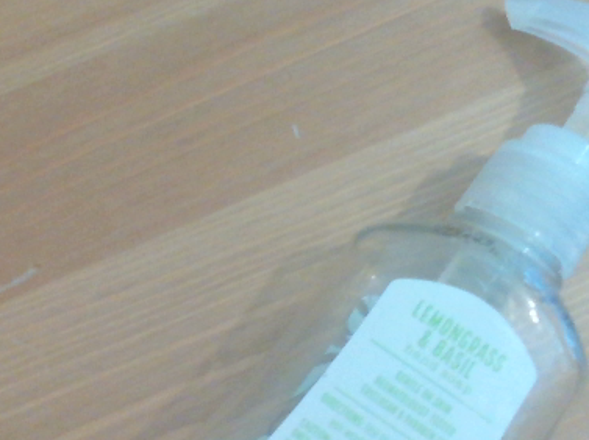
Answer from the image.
Question: What depth does the camera see pixel <77, 61> at? Roughly is fine.
Answer: Roughly 225 millimeters.

Question: How far away from the viewer does the sanitizer at pixel <421, 415> sit? Roughly is fine.
Answer: Roughly 170 millimeters.

Question: Need depth of pixel <119, 56> from the camera. Roughly is fine.
Answer: Roughly 225 millimeters.

Question: depth from camera for pixel <566, 22>
Roughly is fine.
Answer: Roughly 222 millimeters.

Question: Could you estimate how much farther pixel <574, 24> is from the camera than pixel <424, 406>? Roughly is fine.
Answer: Roughly 51 millimeters.

